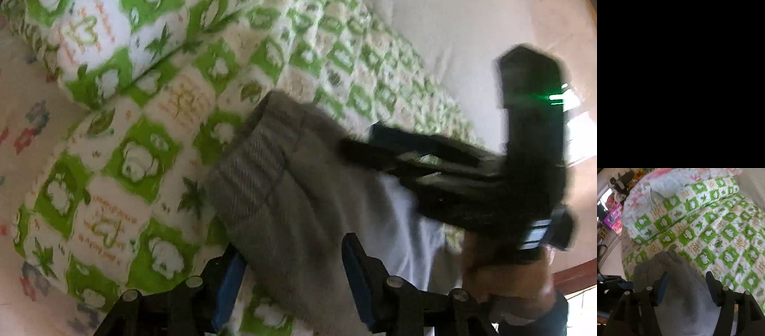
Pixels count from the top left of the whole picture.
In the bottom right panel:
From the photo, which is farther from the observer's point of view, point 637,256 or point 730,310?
point 637,256

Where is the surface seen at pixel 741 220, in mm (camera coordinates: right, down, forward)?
(167, -90, 165)

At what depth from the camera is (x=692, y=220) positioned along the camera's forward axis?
0.696 feet

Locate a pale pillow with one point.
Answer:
(657, 184)

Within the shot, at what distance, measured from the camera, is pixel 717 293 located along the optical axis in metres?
0.068

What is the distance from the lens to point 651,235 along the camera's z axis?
0.219 m

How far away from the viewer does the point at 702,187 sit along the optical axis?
0.171 meters

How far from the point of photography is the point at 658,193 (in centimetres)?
14.5

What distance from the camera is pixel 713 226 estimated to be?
0.192m

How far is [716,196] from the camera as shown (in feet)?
0.659

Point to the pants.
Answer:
[682,294]

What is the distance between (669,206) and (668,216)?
28mm

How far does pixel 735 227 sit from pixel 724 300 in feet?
0.611

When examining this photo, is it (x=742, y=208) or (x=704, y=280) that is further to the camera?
(x=742, y=208)

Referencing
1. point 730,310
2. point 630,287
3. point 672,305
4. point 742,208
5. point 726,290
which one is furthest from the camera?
point 742,208

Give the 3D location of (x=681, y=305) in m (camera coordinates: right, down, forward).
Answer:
(0.000, 0.092, 0.114)

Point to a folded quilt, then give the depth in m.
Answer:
[688, 201], 0.189 m

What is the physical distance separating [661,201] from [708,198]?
5.74 inches

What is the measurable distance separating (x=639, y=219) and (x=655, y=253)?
102 millimetres

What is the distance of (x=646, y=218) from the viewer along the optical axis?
18.2cm
